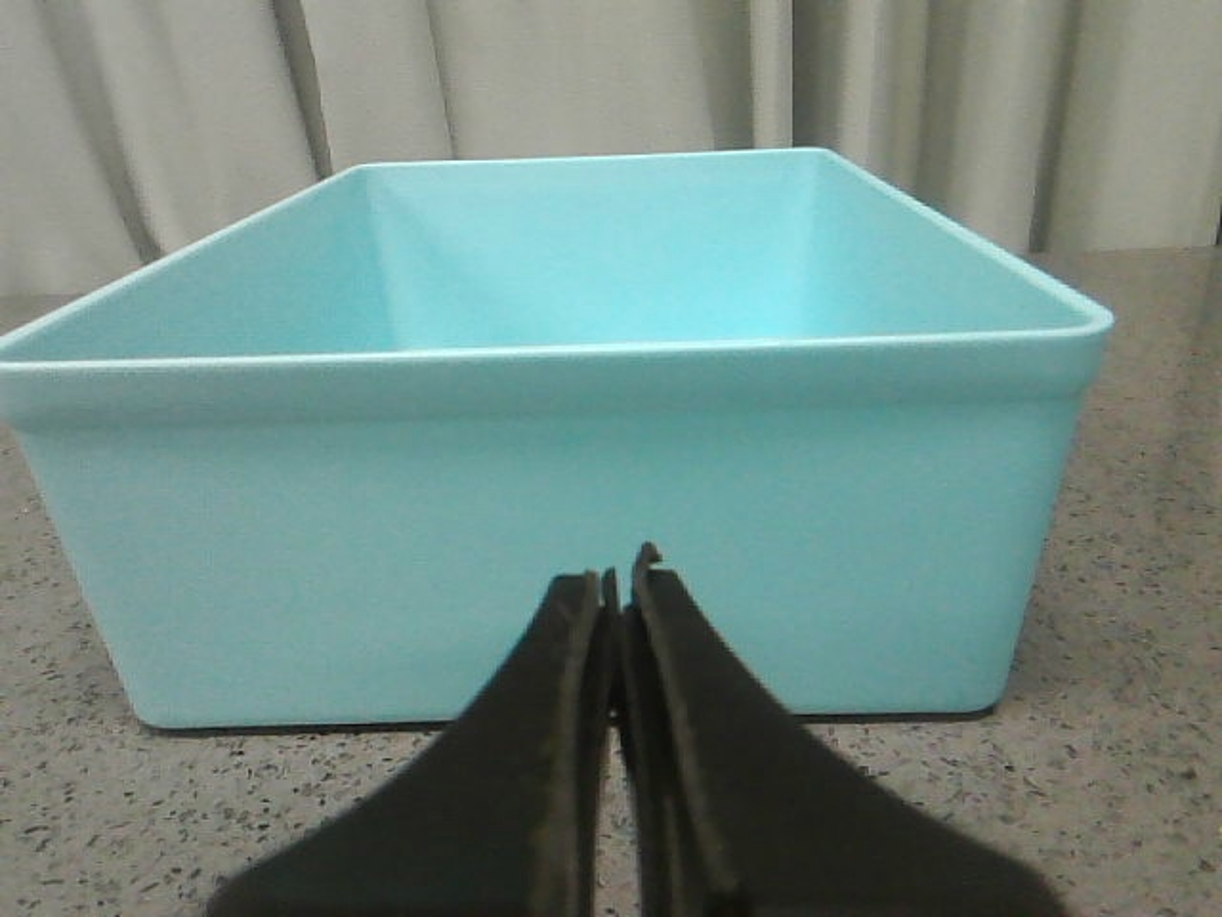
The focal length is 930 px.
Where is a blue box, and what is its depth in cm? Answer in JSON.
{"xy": [325, 440], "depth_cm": 19.7}
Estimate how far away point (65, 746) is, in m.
0.239
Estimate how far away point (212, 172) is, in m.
0.637
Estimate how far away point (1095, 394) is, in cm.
42.3
